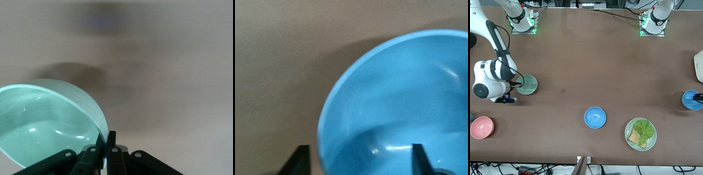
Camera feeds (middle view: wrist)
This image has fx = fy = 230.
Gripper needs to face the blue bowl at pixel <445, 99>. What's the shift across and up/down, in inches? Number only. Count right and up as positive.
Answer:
(2.5, 1.4)
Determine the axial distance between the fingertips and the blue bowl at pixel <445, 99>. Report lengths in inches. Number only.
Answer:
0.7
